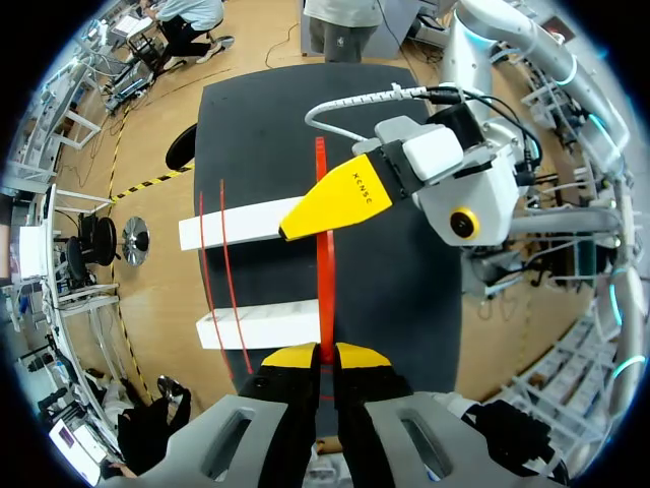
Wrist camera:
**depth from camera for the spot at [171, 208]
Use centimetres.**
117.6 centimetres

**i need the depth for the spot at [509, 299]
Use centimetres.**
141.7 centimetres

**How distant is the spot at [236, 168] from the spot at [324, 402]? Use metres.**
0.672 metres

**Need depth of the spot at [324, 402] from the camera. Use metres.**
0.504 metres

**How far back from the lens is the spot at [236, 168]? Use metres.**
0.472 metres

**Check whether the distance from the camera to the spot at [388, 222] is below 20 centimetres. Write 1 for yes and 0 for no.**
0

